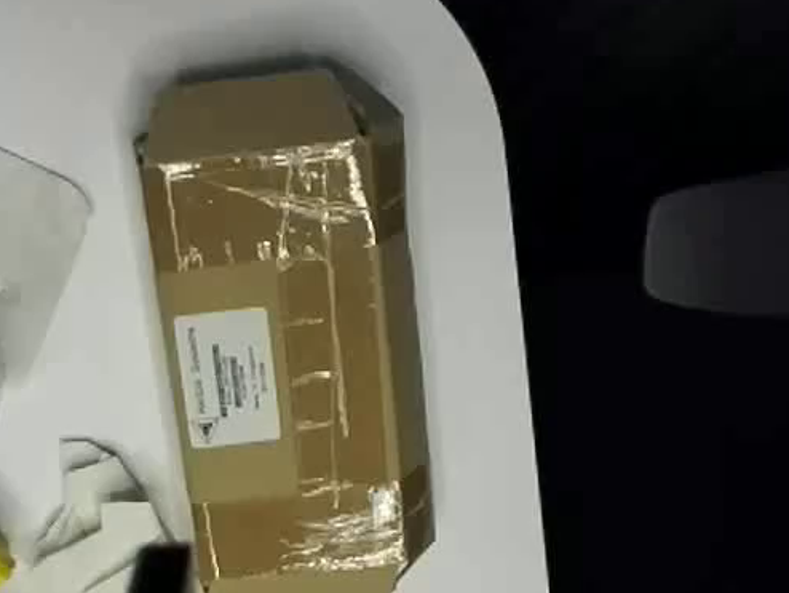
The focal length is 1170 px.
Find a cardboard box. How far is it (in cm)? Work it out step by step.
Pixel: (294, 339)
Edges: (169, 358), (417, 321)
Size in the image = √((417 - 169)² + (358 - 321)²) = 251 px
True size ≈ 14.7 cm
Distance = focal length × true size / size in the image = 1170 × 14.7 / 251 = 68.5 cm
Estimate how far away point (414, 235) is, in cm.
69.9
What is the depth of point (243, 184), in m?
0.61
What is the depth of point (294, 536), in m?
0.68
